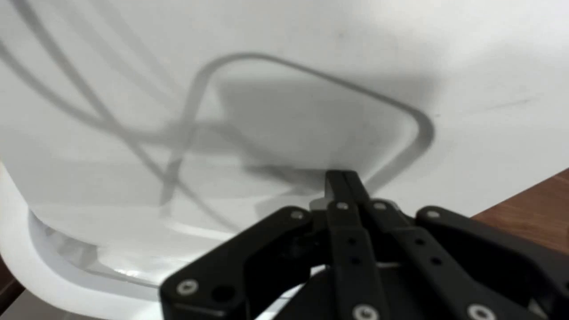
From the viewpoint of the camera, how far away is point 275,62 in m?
0.120

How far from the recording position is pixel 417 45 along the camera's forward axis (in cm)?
11.5

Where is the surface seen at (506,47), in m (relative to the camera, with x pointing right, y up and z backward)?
(0.078, 0.040, -0.115)

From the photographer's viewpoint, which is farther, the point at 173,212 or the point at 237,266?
the point at 173,212

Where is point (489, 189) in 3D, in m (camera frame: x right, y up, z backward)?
(0.114, -0.016, -0.183)

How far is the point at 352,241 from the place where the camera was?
97 mm

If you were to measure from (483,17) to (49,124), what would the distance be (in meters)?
0.178

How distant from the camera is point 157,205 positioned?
0.642 ft

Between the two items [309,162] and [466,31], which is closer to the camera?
[466,31]

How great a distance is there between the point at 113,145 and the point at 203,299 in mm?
105

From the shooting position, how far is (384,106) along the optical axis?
0.447 feet

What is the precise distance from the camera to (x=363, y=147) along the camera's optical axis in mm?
156

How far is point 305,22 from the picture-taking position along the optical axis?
10.8 cm

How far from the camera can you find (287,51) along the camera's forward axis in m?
0.117

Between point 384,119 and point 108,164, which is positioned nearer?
point 384,119

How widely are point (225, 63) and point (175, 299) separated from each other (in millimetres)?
81
